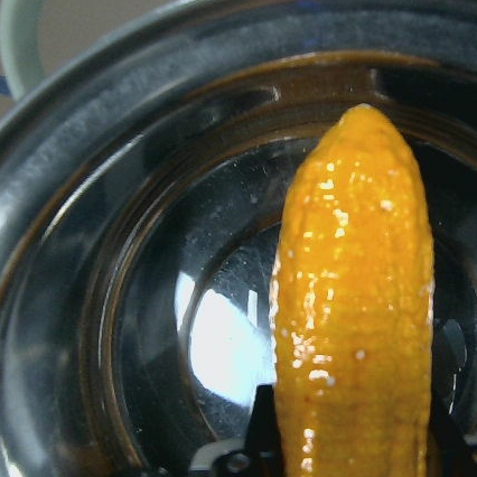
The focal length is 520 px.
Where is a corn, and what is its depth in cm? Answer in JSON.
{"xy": [352, 280], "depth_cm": 13.1}
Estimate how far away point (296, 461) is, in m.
0.130
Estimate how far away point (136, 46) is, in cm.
14.1
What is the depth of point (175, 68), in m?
0.148
